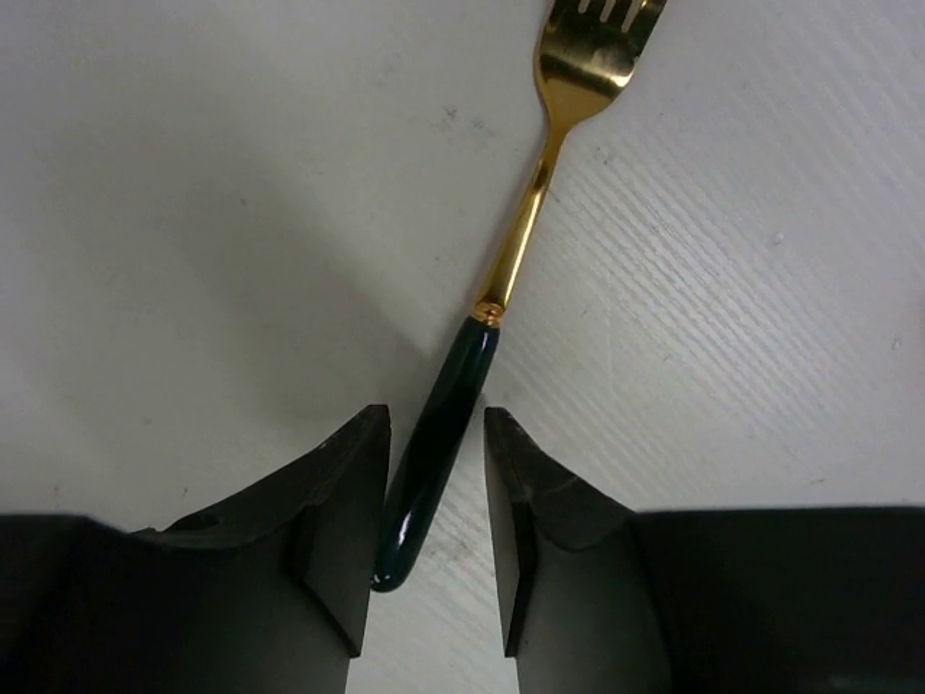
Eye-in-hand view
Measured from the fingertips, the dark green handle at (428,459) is 1.3 cm away.
